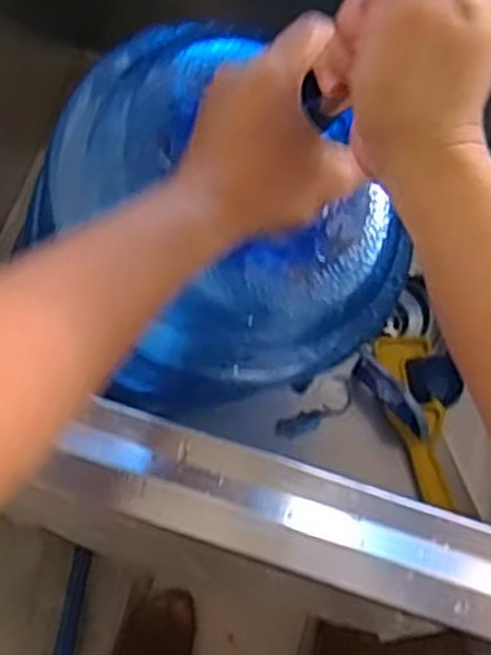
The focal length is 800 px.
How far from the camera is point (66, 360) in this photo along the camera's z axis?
33.0cm

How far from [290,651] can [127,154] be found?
101.0 centimetres

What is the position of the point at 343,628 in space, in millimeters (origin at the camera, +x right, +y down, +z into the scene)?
(145, 440, 1275)

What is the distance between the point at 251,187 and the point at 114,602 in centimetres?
97.0

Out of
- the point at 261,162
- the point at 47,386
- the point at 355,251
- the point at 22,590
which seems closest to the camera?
the point at 47,386

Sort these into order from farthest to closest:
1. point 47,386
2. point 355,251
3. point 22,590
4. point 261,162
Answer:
1. point 22,590
2. point 355,251
3. point 261,162
4. point 47,386

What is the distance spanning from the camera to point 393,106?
30.2 centimetres

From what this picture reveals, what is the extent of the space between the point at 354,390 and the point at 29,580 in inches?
24.36

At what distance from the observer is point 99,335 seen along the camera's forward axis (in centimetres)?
34.2

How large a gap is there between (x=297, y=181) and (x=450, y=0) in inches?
4.96

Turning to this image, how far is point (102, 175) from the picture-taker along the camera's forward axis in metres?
0.477

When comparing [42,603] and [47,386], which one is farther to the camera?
[42,603]

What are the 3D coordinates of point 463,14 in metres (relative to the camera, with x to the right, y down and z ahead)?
(0.083, -0.119, 0.291)

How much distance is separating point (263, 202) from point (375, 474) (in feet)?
1.783

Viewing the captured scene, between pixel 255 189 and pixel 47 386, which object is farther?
pixel 255 189

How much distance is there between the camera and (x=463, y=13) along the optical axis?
0.956 ft

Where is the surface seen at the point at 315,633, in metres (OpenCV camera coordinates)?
(0.104, 0.450, 1.284)

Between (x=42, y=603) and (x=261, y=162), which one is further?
(x=42, y=603)

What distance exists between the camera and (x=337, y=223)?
49.7cm

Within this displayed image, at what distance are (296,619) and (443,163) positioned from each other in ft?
3.632

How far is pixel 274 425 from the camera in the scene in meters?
0.860

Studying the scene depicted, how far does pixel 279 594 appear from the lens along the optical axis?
129.8 centimetres

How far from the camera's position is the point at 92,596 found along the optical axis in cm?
121.7
